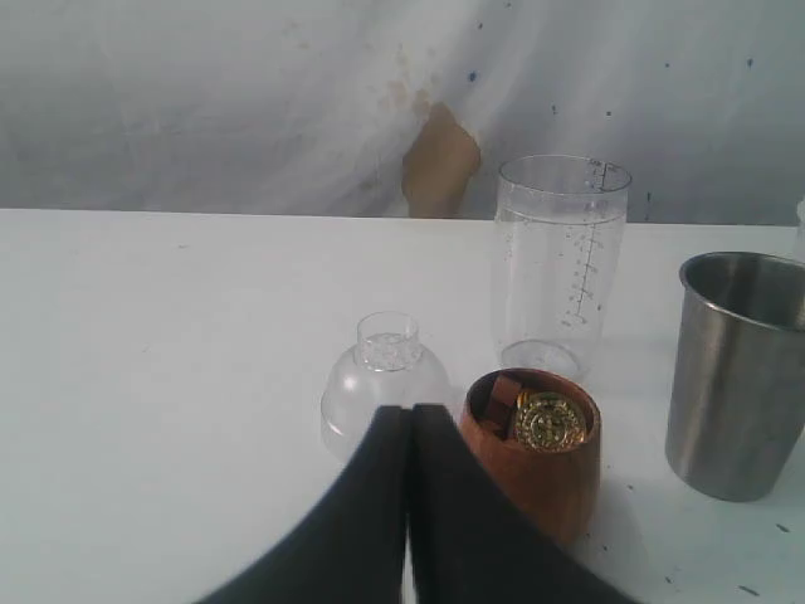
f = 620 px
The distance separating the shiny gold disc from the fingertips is 20.2 cm.
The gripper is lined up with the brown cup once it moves 6.8 cm to the right and 12.0 cm down.
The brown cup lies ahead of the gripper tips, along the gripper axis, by 13.3 cm.
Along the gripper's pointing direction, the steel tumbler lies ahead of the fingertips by 18.6 cm.
